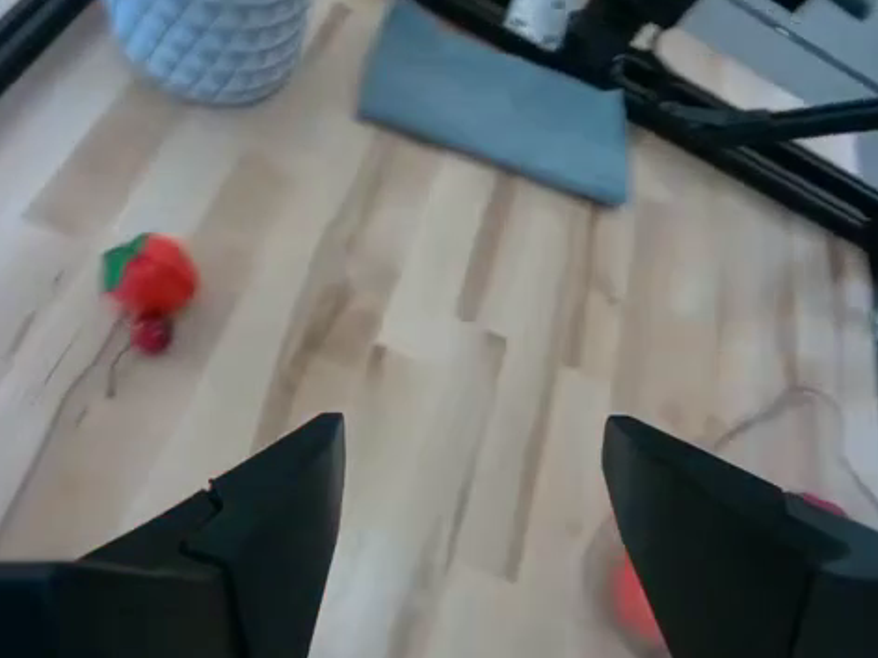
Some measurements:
Input: Euclidean distance, fingertips → the red cherry near (153, 326)?
Output: 275 millimeters.
